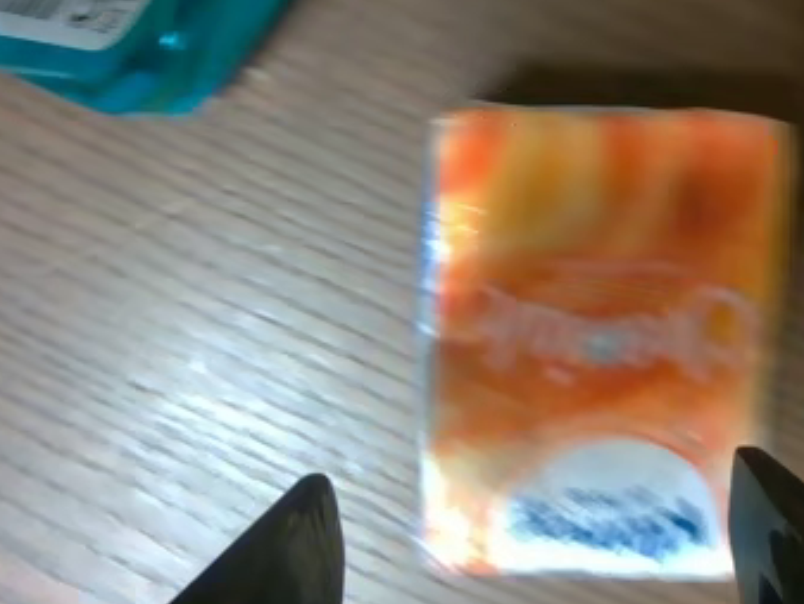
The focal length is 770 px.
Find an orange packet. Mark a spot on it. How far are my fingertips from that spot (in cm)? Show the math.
Where the fingertips would meet: pixel (507, 529), depth ~ 9.5 cm
Orange packet: pixel (607, 224), depth ~ 11.1 cm
Forward = object depth - fingertip depth = 11.1 - 9.5 = 1.6 cm
Right of the fingertips ~ 1.4 cm
Down from the fingertips ~ -3.8 cm
Straight-line distance = sqrt(forward**2 + right**2 + down**2) = sqrt(1.6**2 + 1.4**2 + (-3.8)**2) = 4.4 cm
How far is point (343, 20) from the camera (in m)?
0.135
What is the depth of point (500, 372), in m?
0.114
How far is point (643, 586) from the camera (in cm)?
15.0
